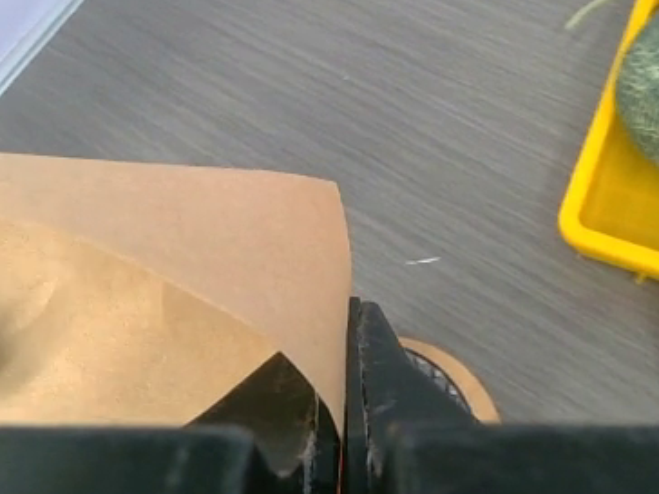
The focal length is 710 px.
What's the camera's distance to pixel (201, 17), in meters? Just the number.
0.652
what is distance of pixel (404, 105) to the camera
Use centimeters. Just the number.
57.7
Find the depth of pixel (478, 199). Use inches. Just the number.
21.1
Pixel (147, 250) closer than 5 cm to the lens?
Nope.
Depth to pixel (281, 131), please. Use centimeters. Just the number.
59.3
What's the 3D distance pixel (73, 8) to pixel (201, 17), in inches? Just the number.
5.6
